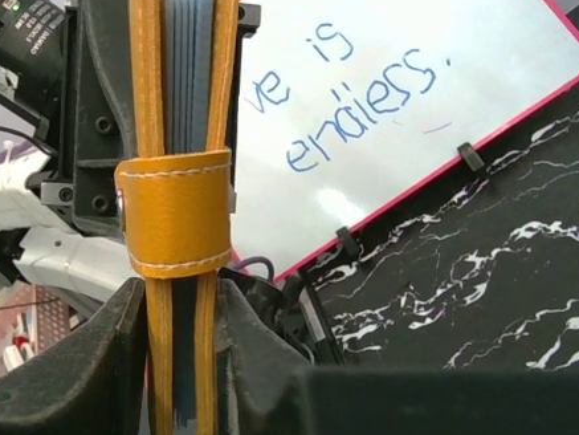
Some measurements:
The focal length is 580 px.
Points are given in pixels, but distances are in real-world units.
[INFO] pixel (304, 272) ↔ pixel (147, 68) distance: 570 millimeters
[INFO] pixel (174, 120) ↔ pixel (565, 328) distance: 430 millimeters
[INFO] pixel (184, 183) ↔ pixel (186, 94) distance: 22 millimeters
[INFO] pixel (565, 328) distance from lens: 474 millimeters
[INFO] pixel (111, 348)-pixel (186, 94) closer to camera: pixel (111, 348)
